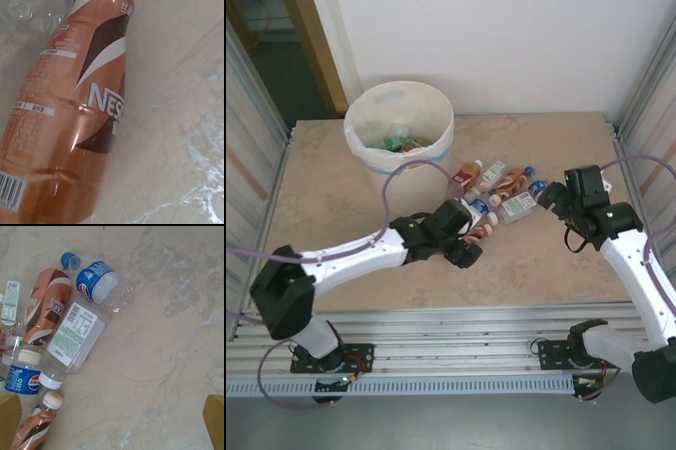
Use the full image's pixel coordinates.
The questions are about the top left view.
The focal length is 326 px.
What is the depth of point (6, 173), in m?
0.15
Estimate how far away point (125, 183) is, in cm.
20.3
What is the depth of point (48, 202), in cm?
14.3
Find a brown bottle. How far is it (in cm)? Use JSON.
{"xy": [70, 113], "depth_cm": 15.4}
